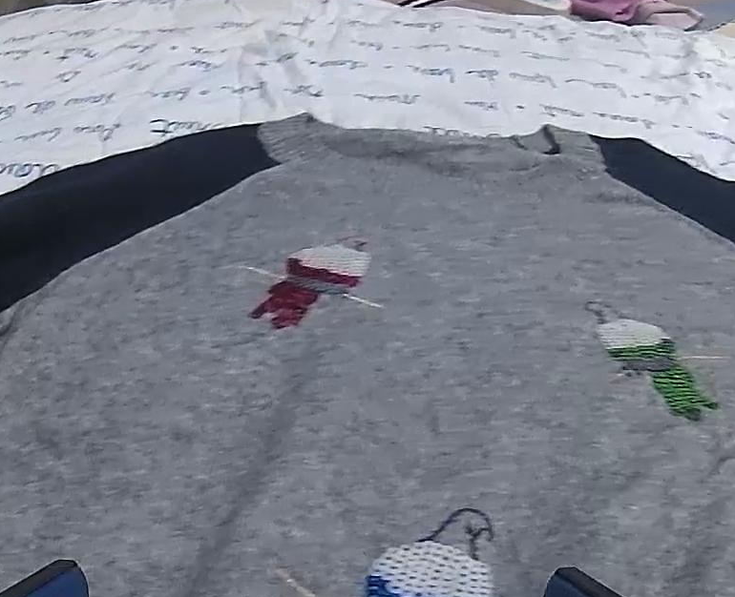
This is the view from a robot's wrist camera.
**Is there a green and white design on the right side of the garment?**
Yes, there is.

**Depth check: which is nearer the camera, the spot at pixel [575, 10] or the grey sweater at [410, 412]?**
the grey sweater at [410, 412]

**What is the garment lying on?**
It is lying on a white cloth printed with handwriting-style text.

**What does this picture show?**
A grey sweater with dark sleeves and colourful fishing-lure-like designs is spread out on a white cloth with script printed on it.

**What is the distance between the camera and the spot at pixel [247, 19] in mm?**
~660 mm

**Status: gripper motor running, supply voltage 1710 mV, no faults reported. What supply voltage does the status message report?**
1710 mV

